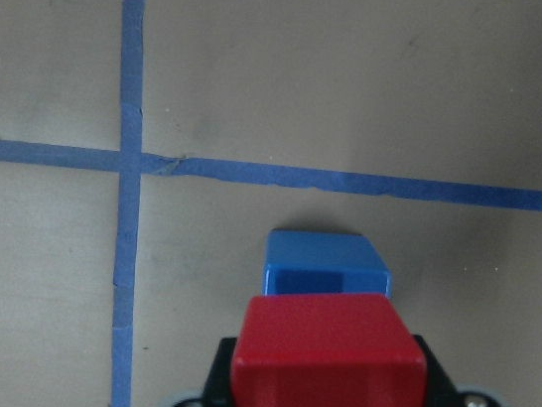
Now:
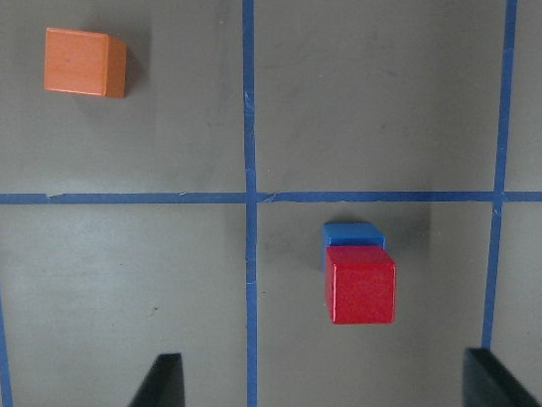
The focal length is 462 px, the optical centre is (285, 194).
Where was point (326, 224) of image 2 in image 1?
[276, 232]
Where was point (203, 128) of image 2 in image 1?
[38, 7]
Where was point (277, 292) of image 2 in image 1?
[172, 350]
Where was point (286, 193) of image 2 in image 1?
[201, 160]
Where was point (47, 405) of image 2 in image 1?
out of view
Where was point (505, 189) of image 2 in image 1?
out of view
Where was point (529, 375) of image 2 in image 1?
out of view
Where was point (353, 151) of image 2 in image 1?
[346, 88]
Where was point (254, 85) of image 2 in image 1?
out of view
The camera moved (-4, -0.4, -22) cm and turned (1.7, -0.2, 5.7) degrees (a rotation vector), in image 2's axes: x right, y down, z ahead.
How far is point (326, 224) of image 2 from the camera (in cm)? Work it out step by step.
Match in image 1: (276, 232)
Lens distortion: small
With the camera's turn undone = (276, 232) rotated by (-1.7, 0.2, -5.7) degrees = (282, 246)
Shift in x = 282 - 326 = -44 px
Pixels from centre = 282 - 285 = -3 px
Depth = (focal length * move right - pixels from centre * move ahead) / shift = (462 * (-4) - (-3) * (-22)) / (-44) = (-1848 - 66) / (-44) = -1914 / (-44) = 43.5 cm
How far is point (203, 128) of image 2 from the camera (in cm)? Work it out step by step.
Match in image 1: (38, 7)
Lens distortion: small
With the camera's turn undone = (38, 7) rotated by (-1.7, 0.2, -5.7) degrees = (26, 48)
Shift in x = 26 - 203 = -177 px
Pixels from centre = 26 - 285 = -259 px
Depth = (focal length * move right - pixels from centre * move ahead) / shift = (462 * (-4) - (-259) * (-22)) / (-177) = (-1848 - 5698) / (-177) = -7546 / (-177) = 42.6 cm
